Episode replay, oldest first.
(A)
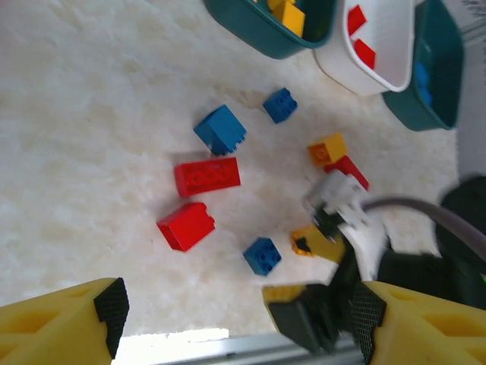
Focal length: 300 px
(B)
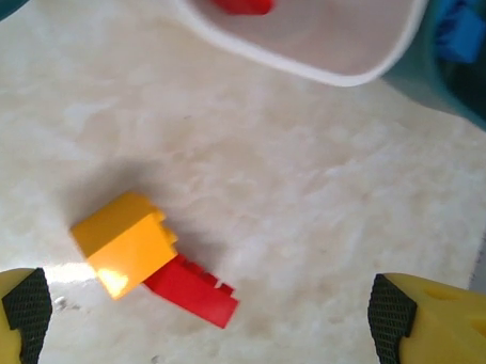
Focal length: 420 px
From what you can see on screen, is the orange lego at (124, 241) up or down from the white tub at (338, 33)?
down
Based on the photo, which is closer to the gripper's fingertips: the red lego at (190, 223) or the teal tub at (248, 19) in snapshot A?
the red lego
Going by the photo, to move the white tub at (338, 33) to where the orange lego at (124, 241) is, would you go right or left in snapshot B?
left
